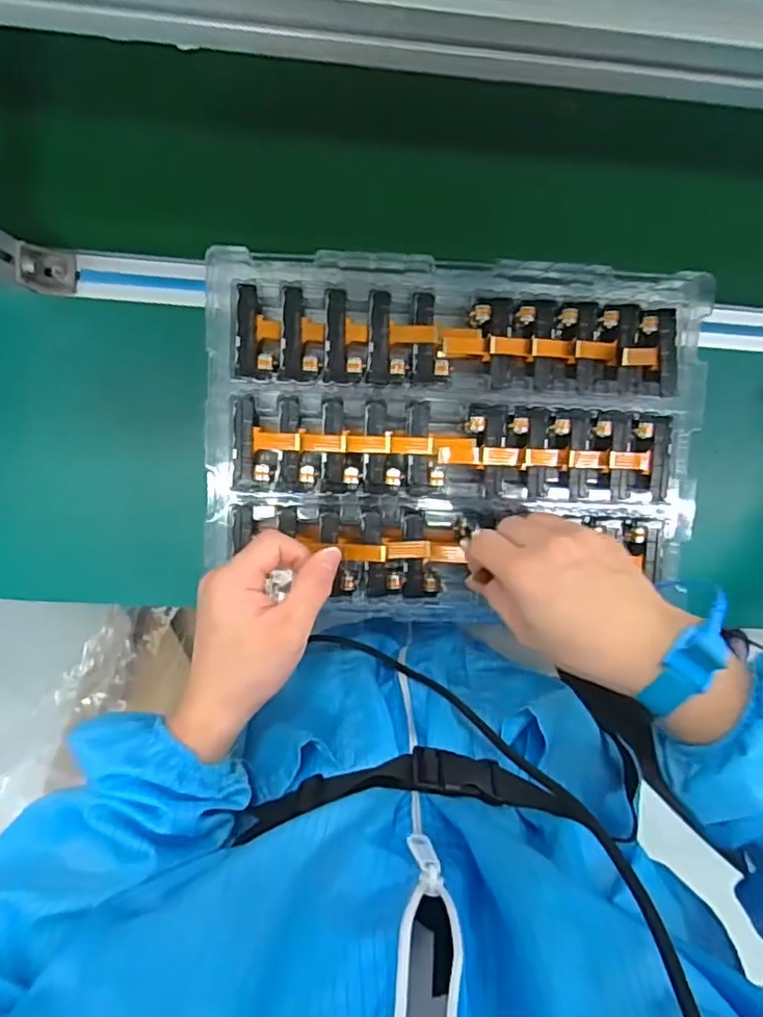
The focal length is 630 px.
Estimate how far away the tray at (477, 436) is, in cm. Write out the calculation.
Edges: (204, 426), (699, 426)
Physical size ~ 39.0 cm
Size in pixels = 699 - 204 = 495 px
Depth = focal length * physical size / size in pixels = 630 * 39.0 / 495 = 49.6 cm
